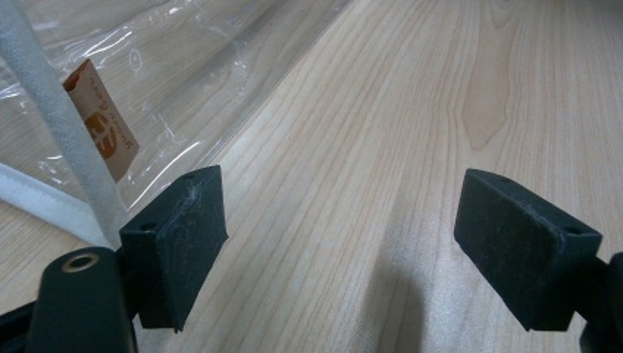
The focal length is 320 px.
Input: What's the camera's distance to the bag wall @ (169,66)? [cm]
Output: 16.7
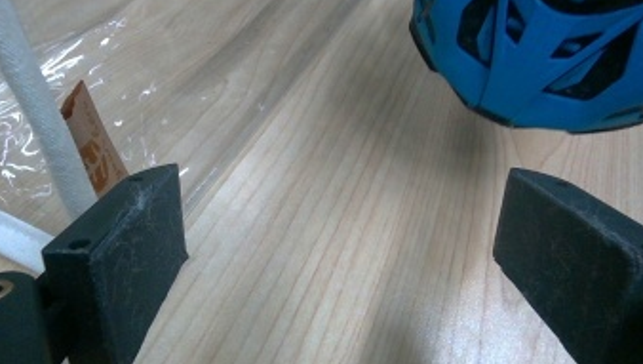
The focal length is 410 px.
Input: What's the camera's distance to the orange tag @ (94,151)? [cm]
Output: 9.5
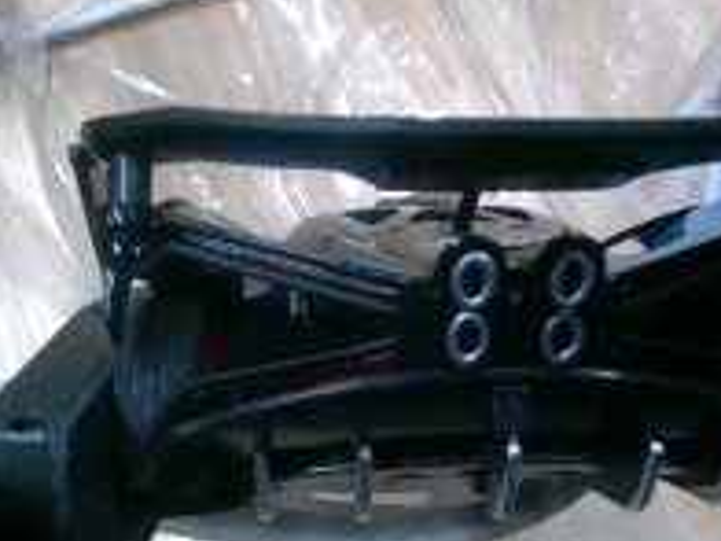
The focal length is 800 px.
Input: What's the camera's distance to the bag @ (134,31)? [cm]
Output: 36.9
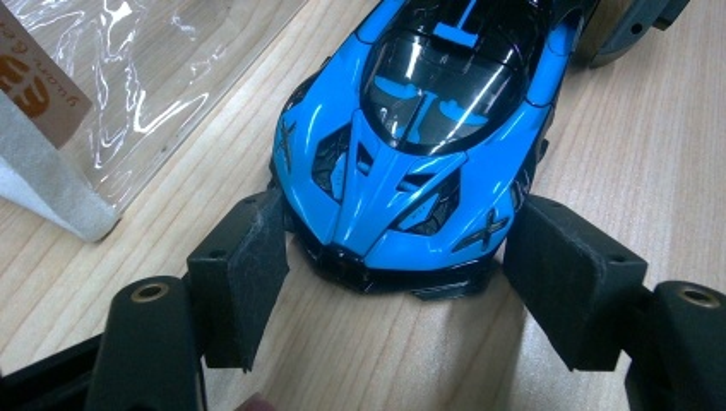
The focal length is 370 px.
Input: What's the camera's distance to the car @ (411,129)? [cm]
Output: 8.7
